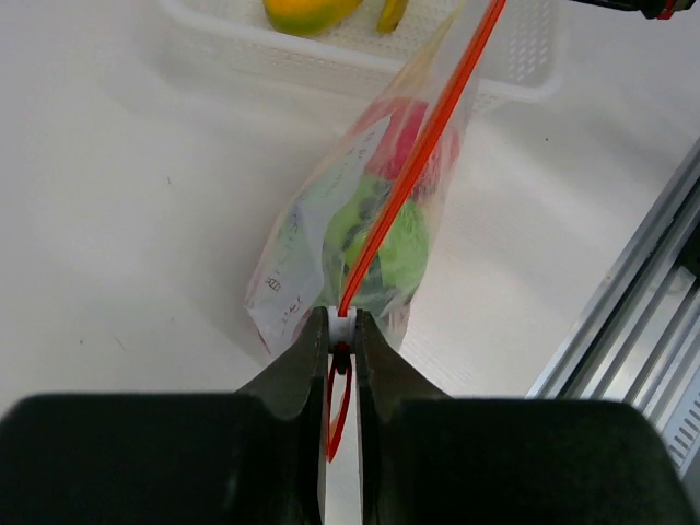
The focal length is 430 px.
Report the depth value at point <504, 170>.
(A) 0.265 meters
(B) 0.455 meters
B
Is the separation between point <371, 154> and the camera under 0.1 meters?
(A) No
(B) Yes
A
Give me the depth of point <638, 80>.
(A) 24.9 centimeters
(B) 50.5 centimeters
B
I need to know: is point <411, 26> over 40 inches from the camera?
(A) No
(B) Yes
A
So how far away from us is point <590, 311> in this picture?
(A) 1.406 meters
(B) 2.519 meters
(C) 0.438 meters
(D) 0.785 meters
C
